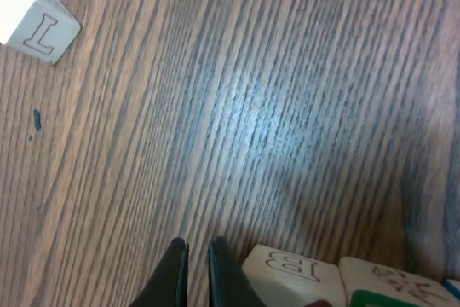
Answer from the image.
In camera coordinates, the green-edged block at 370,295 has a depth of 0.073 m.
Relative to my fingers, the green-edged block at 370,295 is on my right.
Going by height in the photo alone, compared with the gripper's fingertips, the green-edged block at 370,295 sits lower.
